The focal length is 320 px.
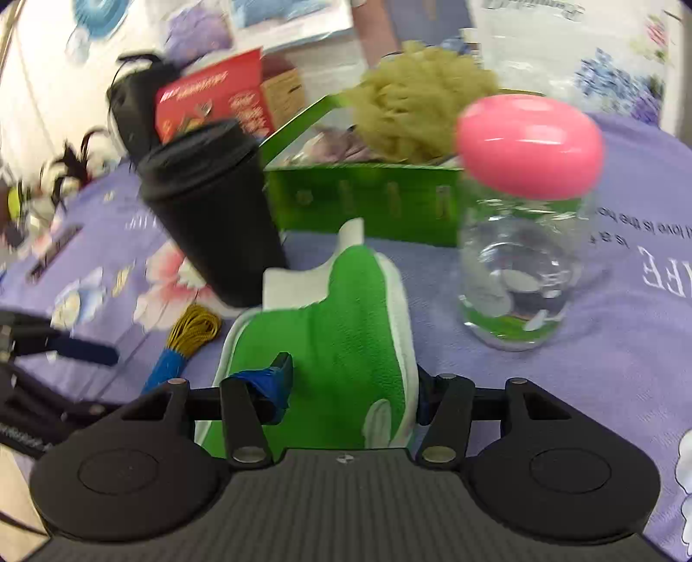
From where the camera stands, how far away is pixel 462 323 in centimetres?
19.0

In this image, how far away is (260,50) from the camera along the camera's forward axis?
349 mm

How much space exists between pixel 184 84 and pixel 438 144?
0.427 metres

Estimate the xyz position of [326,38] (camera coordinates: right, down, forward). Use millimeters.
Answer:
(-31, -357, 375)

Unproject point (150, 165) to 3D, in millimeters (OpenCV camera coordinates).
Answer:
(-115, -68, 155)

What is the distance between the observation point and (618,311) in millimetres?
155

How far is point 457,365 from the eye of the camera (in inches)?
6.70

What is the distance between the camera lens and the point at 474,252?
0.144 meters

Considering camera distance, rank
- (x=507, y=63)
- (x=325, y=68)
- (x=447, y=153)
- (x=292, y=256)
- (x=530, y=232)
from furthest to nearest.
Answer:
(x=325, y=68) → (x=507, y=63) → (x=292, y=256) → (x=447, y=153) → (x=530, y=232)

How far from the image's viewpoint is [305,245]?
27.5 cm

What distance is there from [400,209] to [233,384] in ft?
0.579

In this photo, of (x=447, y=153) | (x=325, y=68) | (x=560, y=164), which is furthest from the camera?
(x=325, y=68)

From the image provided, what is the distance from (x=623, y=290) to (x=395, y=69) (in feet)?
0.779

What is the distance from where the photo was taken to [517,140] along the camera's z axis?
0.094m

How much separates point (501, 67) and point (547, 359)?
39.9 centimetres

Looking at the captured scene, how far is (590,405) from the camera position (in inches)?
4.90

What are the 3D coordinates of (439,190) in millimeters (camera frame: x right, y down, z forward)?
(60, -59, 200)

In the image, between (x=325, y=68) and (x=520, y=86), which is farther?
(x=325, y=68)

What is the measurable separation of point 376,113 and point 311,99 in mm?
323

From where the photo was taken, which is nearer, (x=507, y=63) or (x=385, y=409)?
(x=385, y=409)

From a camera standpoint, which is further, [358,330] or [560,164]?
[358,330]

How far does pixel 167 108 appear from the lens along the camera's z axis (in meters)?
0.423

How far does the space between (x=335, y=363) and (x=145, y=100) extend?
57.9 centimetres
